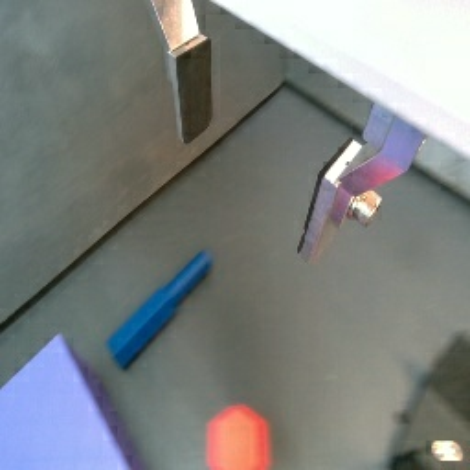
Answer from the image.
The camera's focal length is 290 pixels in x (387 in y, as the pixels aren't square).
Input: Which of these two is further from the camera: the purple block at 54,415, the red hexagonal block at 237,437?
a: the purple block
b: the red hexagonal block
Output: a: the purple block
